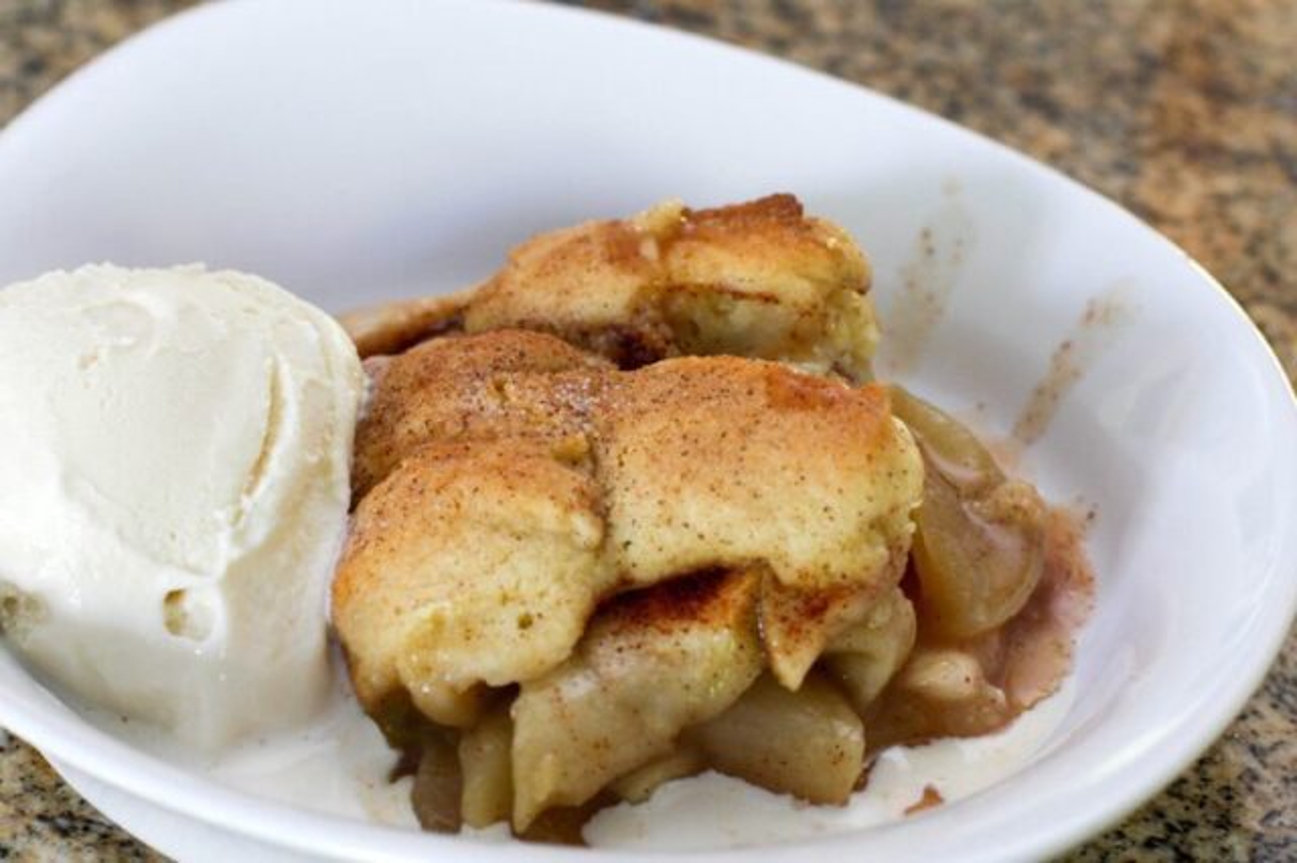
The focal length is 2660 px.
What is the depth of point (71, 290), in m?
0.392
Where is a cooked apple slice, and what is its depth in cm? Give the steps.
Pixel: (633, 687)
Edges: (513, 803), (758, 582)
Size in pixels = sqrt((758 - 513)**2 + (803 - 582)**2) = 330 px
Actual size ~ 4.4 cm
Depth = focal length * actual size / size in pixels = 2660 * 4.4 / 330 = 35.5 cm
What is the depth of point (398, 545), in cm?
36.2
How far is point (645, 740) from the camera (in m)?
0.360
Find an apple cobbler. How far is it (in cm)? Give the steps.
Pixel: (679, 531)
Edges: (357, 507), (1081, 562)
Size in pixels = sqrt((1081 - 357)**2 + (562 - 507)**2) = 726 px
Actual size ~ 10.0 cm
Depth = focal length * actual size / size in pixels = 2660 * 10.0 / 726 = 36.6 cm
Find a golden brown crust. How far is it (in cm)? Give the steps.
Pixel: (594, 501)
Edges: (347, 545), (914, 448)
Size in pixels = sqrt((914 - 347)**2 + (545 - 448)**2) = 575 px
Actual size ~ 7.8 cm
Depth = focal length * actual size / size in pixels = 2660 * 7.8 / 575 = 36.1 cm
